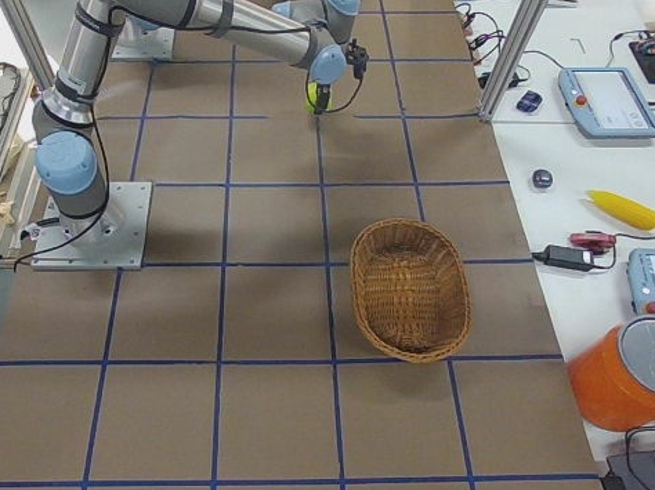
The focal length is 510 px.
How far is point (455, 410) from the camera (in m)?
1.006
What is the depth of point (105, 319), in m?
1.113
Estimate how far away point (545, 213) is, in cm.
134.5
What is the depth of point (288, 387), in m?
1.035
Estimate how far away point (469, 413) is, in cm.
100.3
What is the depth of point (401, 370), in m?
1.051
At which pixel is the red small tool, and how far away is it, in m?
(593, 240), 1.272 m
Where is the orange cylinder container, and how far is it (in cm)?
(641, 370), 91.1 cm
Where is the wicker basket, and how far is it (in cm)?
(411, 282), 113.3 cm
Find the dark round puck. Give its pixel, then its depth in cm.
(540, 178), 138.3 cm
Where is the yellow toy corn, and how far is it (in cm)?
(636, 216), 129.7 cm
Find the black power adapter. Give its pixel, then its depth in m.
(563, 256), 1.258 m
